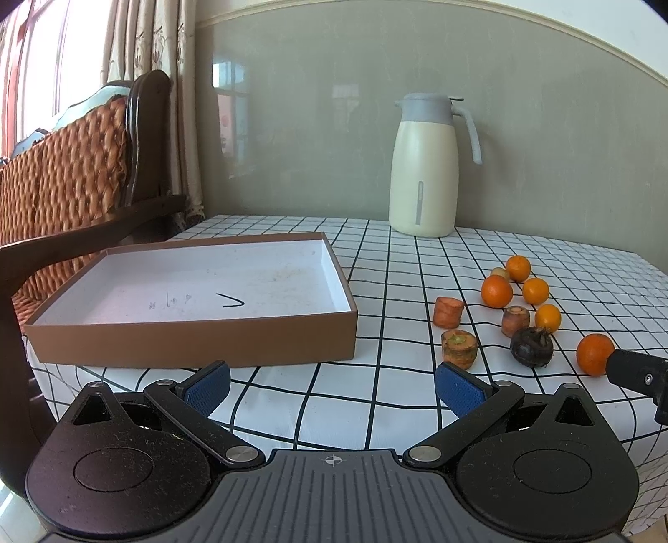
Query: For this image, determine the depth of the spot at column 583, row 285. Answer in centimetres.
Result: Approximately 38.1 cm.
Query: Report the depth value at the spot at column 311, row 176. Answer in centimetres.
Result: Approximately 69.3 cm.
Query: Find the distance between the spot at column 200, row 90 and the camera. Answer in centimetres.
Result: Approximately 63.8 cm.
Query: Depth-wise, which is further back, the spot at column 521, row 123 or the spot at column 117, row 297?
Result: The spot at column 521, row 123.
